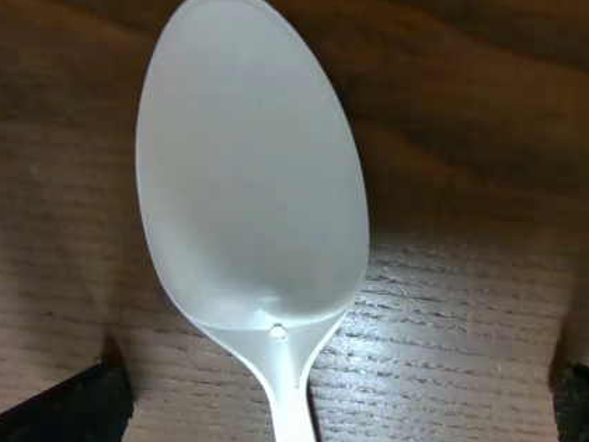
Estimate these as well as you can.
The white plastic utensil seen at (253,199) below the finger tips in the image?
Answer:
no
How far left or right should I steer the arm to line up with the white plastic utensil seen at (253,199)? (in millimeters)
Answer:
left by 13 mm
